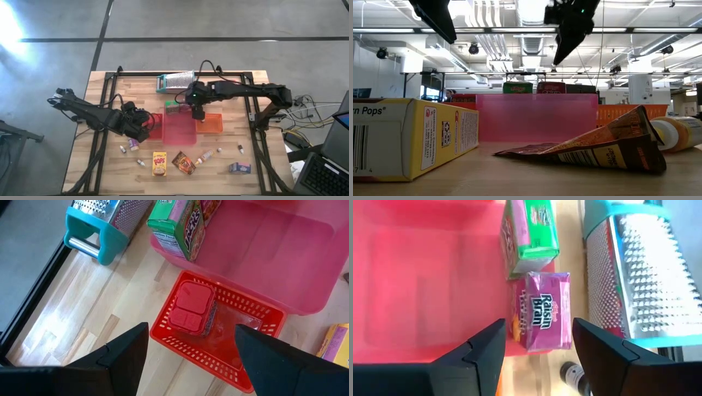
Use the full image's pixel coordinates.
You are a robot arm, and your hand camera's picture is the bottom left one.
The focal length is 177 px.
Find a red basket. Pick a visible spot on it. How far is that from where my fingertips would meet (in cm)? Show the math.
Where the fingertips would meet: at (192, 330), depth ≈ 11.0 cm
Red basket: at (180, 344), depth ≈ 27.2 cm
Ahead = object depth - fingertip depth = 27.2 - 11.0 = 16.2 cm
Right of the fingertips ≈ -0.4 cm
Down from the fingertips ≈ 4.9 cm
Total distance = √(ahead² + right² + down²) = √(16.2² + (-0.4)² + 4.9²) = 16.9 cm
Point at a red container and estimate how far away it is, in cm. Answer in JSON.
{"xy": [191, 306], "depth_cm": 22.0}
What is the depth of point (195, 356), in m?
0.25
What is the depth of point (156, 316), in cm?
32.0
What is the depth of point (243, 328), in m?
0.10
